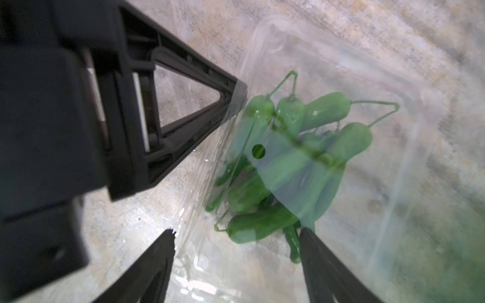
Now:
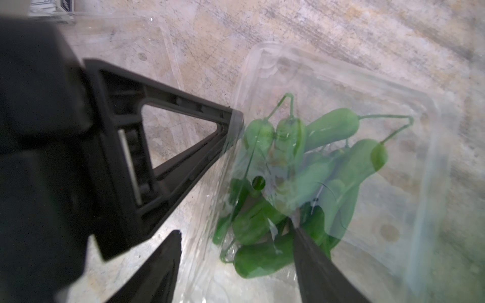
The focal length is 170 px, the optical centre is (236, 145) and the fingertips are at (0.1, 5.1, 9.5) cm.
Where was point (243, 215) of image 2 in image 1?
[238, 185]
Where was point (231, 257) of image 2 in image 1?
[225, 226]
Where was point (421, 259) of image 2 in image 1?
[393, 237]
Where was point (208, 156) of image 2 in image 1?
[211, 121]
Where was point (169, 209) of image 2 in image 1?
[173, 163]
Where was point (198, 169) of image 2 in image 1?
[201, 131]
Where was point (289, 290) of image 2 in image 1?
[275, 258]
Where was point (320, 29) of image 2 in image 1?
[326, 19]
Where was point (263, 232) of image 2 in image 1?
[256, 201]
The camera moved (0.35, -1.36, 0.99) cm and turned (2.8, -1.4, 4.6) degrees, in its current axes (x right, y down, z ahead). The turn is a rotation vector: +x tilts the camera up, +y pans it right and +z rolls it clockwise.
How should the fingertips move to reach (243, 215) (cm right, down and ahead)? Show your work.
Same point in image 1: (238, 185)
Lens distortion: small, but non-square pixels can throw off triangulation
Depth ~ 12.5 cm
Right of the camera ~ 0.5 cm
Down from the camera ~ 4.8 cm
Offset = (right, down, depth) - fingertips = (0.5, 4.8, 12.5) - (0.1, 5.1, 9.5) = (0.4, -0.3, 3.0) cm
Would closing now pinch that exact spot? no
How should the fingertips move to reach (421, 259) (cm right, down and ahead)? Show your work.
Same point in image 1: (393, 237)
Lens distortion: small, but non-square pixels can throw off triangulation
Depth ~ 15.2 cm
Right of the camera ~ 16.6 cm
Down from the camera ~ 9.5 cm
Offset = (right, down, depth) - fingertips = (16.6, 9.5, 15.2) - (0.1, 5.1, 9.5) = (16.5, 4.4, 5.7) cm
Would closing now pinch that exact spot? no
